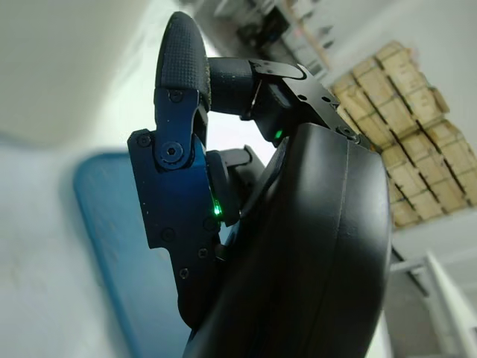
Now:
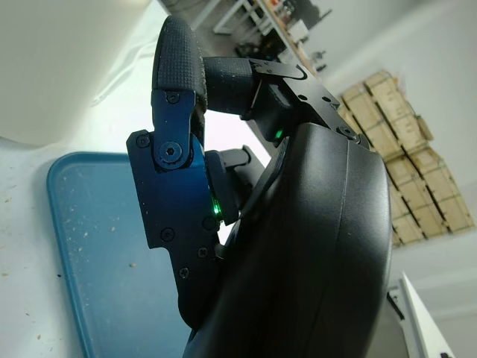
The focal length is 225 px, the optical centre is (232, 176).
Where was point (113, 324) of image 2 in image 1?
[153, 318]
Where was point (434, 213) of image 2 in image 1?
[453, 187]
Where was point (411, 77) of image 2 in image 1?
[425, 47]
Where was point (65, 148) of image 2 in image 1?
[87, 147]
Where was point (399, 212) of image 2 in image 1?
[417, 189]
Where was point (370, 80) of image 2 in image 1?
[381, 53]
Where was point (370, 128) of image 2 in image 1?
[383, 104]
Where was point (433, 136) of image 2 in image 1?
[449, 108]
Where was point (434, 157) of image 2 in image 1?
[451, 130]
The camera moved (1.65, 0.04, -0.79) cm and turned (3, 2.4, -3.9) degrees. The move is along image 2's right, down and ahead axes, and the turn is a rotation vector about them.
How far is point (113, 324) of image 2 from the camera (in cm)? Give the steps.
Same point in image 1: (153, 318)
Lens distortion: small
Corrected for the turn = (153, 318) rotated by (-3, -2.4, 3.9) degrees = (129, 331)
Disparity in x = 129 - 113 = 16 px
Pixels from centre = 129 - 232 = -103 px
Depth = (focal length * move right - pixels from centre * move ahead) / disparity = (225 * 1.65 - (-103) * (-0.79)) / 16 = (371.25 - 81.37) / 16 = 289.88 / 16 = 18.1 cm
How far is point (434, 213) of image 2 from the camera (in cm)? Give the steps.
Same point in image 1: (453, 187)
Lens distortion: small
Corrected for the turn = (453, 187) rotated by (-3, -2.4, 3.9) degrees = (435, 212)
Disparity in x = 435 - 434 = 1 px, too small to triangulate
Depth ≈ 263.7 cm
